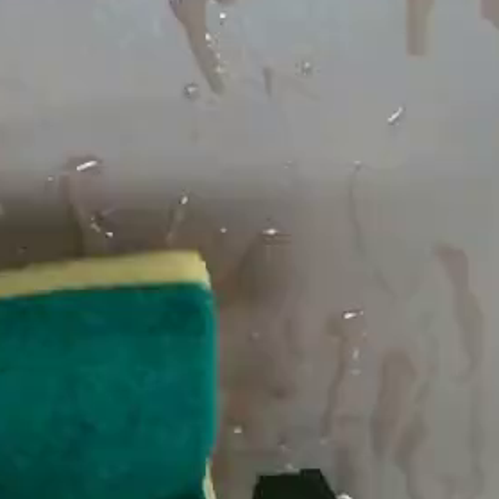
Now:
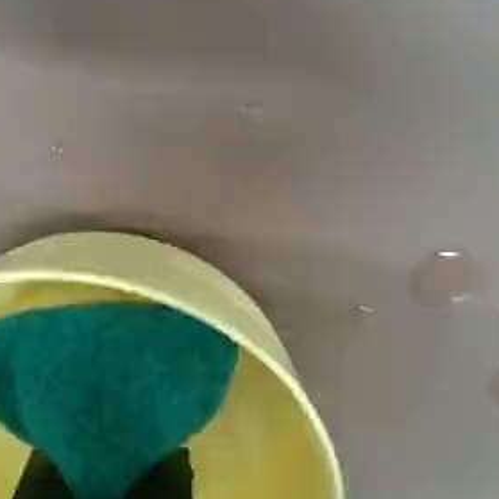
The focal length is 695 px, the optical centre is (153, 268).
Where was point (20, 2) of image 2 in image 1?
out of view
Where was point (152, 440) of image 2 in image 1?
moved
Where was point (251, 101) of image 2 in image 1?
out of view
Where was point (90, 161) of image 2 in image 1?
out of view
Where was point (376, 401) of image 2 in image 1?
out of view
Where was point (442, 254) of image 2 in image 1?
out of view
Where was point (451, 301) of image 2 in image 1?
out of view
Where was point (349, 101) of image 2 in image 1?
out of view
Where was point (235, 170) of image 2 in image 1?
out of view
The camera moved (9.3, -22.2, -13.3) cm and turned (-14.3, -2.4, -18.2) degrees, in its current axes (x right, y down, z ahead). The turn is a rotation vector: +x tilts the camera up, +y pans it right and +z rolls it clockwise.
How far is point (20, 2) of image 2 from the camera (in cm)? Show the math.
Same point in image 1: out of view, so can't triangulate
Depth by eye ≈ 15.7 cm
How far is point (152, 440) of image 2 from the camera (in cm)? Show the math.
Same point in image 1: it moved, so can't triangulate
Depth by eye ≈ 12.9 cm
